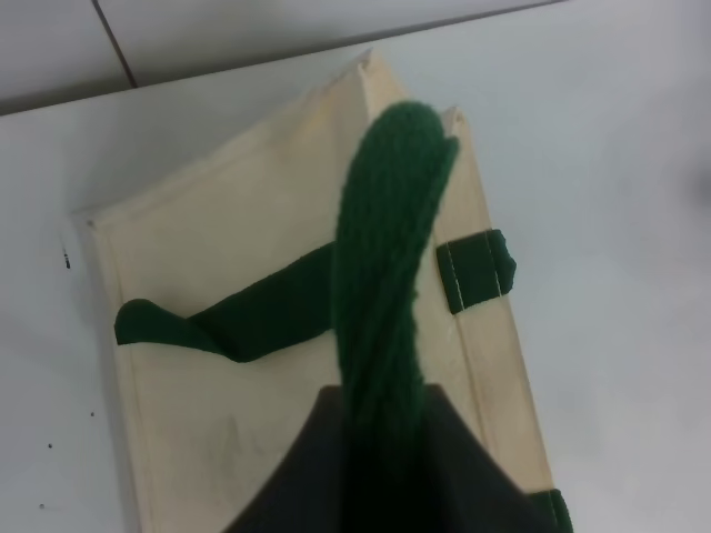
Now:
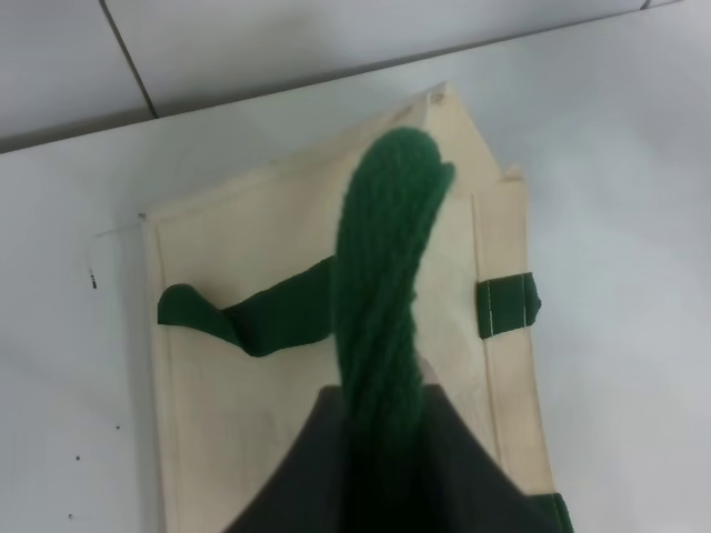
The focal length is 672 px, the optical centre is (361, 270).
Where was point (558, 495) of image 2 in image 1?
[555, 492]
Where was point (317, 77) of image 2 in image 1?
[308, 45]
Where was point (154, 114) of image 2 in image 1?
[133, 83]
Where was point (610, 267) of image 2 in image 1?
[613, 253]
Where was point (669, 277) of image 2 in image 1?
[673, 265]
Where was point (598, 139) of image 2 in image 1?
[603, 118]
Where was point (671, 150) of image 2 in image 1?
[679, 132]
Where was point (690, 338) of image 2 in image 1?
[693, 329]
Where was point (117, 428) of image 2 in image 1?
[92, 416]
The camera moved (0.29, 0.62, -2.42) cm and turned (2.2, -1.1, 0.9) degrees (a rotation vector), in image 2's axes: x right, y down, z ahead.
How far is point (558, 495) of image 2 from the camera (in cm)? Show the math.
Match in image 1: (555, 492)
Lens distortion: small
Without the rotation = (555, 492) rotated by (-2.2, 1.1, -0.9) degrees = (576, 519)
Parallax in y = 519 - 495 = 24 px
Pixels from centre = 519 - 270 = 249 px
Depth = (focal length · move down - pixels from centre · move ahead) / parallax = (672 · 0.62 - 249 · (-2.42)) / 24 = (416.64 - (-602.58)) / 24 = 1019.22 / 24 = 42.5 cm
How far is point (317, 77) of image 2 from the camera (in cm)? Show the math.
Match in image 1: (308, 45)
Lens distortion: small
Without the rotation = (308, 45) rotated by (-2.2, 1.1, -0.9) degrees = (318, 74)
Parallax in y = 74 - 77 = -3 px, too small to triangulate
Depth ≈ 50.3 cm
